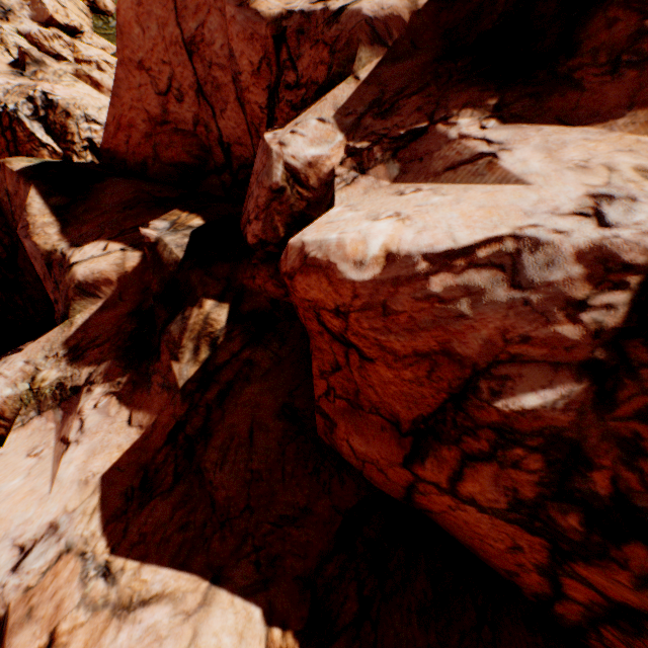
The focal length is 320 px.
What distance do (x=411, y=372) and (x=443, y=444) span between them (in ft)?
5.71

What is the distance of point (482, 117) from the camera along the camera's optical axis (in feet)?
30.6

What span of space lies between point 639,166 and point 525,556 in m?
8.40

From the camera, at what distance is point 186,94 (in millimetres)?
18422

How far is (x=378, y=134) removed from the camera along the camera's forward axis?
10469 millimetres

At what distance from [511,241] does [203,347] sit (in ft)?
30.7

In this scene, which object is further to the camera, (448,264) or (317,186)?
(317,186)

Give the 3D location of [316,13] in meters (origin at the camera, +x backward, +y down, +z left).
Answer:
(-12.54, -12.01, 0.29)

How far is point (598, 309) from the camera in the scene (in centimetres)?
529

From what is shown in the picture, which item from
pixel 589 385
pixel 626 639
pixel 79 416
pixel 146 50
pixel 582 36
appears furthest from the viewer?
pixel 146 50

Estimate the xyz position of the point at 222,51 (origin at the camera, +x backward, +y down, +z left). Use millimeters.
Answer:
(-16094, -13554, 5054)

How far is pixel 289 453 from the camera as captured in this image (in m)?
9.39

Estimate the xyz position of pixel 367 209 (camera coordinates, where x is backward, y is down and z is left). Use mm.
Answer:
(-8570, -3040, -1138)

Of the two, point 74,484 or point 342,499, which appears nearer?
point 342,499

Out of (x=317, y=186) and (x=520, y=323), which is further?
(x=317, y=186)

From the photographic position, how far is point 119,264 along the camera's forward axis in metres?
15.2

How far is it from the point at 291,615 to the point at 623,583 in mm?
6121

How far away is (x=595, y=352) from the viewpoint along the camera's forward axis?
521cm

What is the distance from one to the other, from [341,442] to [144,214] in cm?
1592

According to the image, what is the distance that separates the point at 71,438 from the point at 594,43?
19.7m

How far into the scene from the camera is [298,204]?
10734 mm

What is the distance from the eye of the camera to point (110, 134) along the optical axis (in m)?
21.2

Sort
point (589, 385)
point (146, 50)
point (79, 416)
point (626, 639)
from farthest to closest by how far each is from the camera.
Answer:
point (146, 50), point (79, 416), point (626, 639), point (589, 385)
